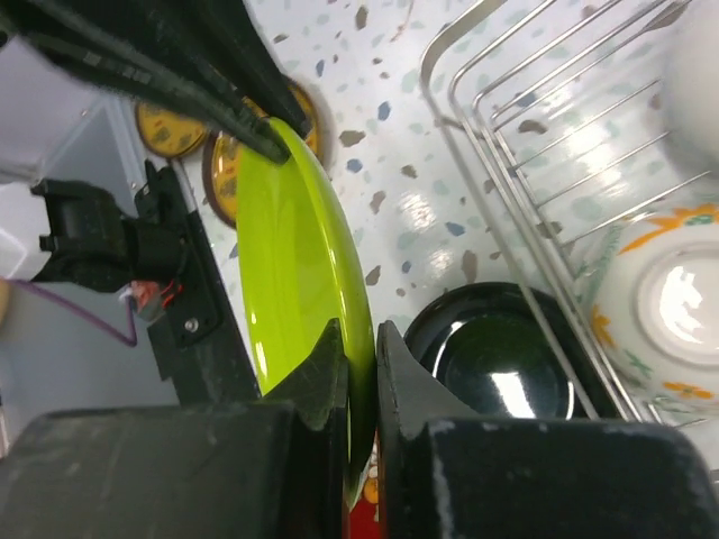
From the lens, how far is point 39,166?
65.6 cm

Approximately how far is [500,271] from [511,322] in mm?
38

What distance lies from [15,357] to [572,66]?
0.825 meters

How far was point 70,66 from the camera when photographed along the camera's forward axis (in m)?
0.128

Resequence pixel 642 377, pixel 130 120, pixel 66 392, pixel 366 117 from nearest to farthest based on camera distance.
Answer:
pixel 642 377, pixel 366 117, pixel 130 120, pixel 66 392

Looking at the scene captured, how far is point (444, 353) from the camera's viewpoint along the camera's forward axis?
0.326 m

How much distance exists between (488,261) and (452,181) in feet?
0.224

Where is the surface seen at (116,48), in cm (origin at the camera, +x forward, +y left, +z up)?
(11.9, 6.9, 6.2)

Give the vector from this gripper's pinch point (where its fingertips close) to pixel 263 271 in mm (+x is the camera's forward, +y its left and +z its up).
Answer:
(55, 47, 20)

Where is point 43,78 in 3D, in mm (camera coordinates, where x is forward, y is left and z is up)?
(553, 412, 251)

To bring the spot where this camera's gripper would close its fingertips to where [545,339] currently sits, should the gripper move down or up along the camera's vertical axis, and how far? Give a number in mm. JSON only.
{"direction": "down", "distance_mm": 24}

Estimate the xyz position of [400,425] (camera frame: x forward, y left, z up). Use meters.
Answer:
(0.067, -0.005, -0.023)

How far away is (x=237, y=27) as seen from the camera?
0.122 metres

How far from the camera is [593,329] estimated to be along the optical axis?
0.787 ft

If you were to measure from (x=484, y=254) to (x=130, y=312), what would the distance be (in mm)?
424

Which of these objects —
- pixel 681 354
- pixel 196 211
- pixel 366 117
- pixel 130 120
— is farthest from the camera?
pixel 130 120

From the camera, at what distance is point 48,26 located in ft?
0.392

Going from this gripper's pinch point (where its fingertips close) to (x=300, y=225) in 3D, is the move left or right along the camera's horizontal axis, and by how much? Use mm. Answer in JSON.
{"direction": "left", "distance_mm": 25}

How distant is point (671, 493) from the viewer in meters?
0.030

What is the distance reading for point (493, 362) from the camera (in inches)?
12.29

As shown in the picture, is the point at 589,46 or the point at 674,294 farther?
the point at 589,46

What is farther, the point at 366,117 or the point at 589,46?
the point at 366,117

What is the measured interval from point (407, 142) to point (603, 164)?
14.7 cm

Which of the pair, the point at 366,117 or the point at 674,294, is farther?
the point at 366,117

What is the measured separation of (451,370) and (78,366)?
51.7 centimetres

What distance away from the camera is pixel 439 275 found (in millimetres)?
341

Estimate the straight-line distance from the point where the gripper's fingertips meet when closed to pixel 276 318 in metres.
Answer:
0.065
